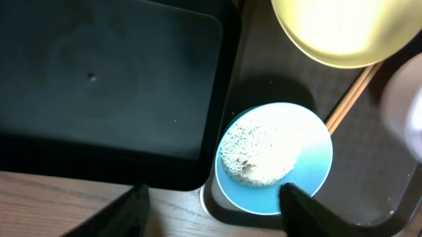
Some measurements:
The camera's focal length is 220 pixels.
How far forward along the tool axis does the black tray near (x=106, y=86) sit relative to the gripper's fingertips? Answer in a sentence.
It's 14.3 cm.
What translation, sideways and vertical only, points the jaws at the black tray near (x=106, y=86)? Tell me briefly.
11.0 cm to the left and 0.5 cm up, roughly.
